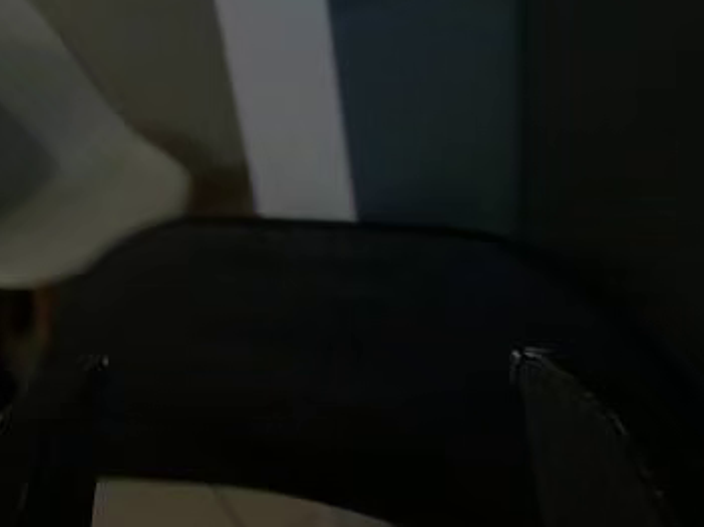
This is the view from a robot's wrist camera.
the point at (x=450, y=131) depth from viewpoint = 51.3 cm
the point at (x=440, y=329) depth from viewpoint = 47.9 cm
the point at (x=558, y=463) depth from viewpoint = 10.0 cm
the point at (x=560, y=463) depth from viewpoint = 9.9 cm
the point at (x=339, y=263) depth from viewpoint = 50.4 cm
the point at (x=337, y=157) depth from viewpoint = 49.3 cm
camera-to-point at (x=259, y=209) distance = 61.5 cm
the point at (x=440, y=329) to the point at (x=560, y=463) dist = 38.1 cm
